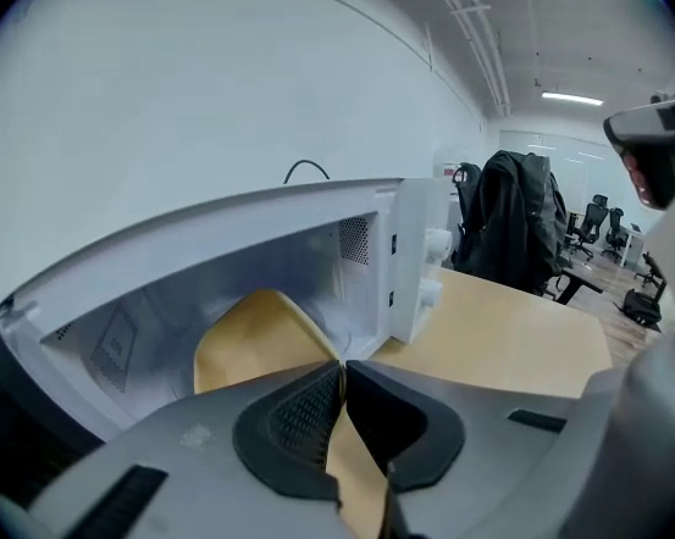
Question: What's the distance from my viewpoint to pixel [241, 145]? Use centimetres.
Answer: 48.8 centimetres.

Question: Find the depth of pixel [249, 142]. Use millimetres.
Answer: 502 millimetres.

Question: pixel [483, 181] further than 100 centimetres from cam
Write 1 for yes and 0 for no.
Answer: 0

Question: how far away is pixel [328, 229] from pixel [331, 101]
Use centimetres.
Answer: 78.4 centimetres.

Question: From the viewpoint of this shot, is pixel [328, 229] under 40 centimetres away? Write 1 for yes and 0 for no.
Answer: 1

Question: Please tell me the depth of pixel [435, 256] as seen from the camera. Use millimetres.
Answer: 212 millimetres.

